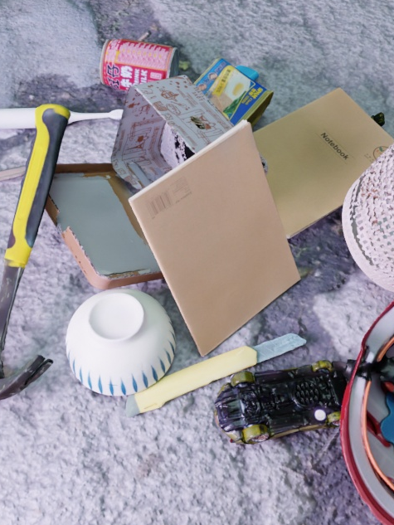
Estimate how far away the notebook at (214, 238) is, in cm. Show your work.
Edges: (187, 159), (258, 313)
Real size ~ 17.7 cm
Apparent size = sqrt((258 - 187)**2 + (313 - 159)**2) = 170 px
Focal length ~ 760 px
Depth = focal length * real size / apparent size = 760 * 17.7 / 170 = 79.1 cm
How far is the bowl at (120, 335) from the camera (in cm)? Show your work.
Edges: (65, 342), (175, 342)
Real size ~ 11.5 cm
Apparent size = 175 - 65 = 110 px
Depth = focal length * real size / apparent size = 760 * 11.5 / 110 = 79.5 cm
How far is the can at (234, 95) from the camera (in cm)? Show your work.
Edges: (208, 67), (259, 118)
Real size ~ 9.2 cm
Apparent size = sqrt((259 - 208)**2 + (118 - 67)**2) = 72 px
Depth = focal length * real size / apparent size = 760 * 9.2 / 72 = 97.1 cm
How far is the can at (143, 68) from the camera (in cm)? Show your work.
Edges: (100, 65), (176, 65)
Real size ~ 10.1 cm
Apparent size = 176 - 100 = 76 px
Depth = focal length * real size / apparent size = 760 * 10.1 / 76 = 101.0 cm
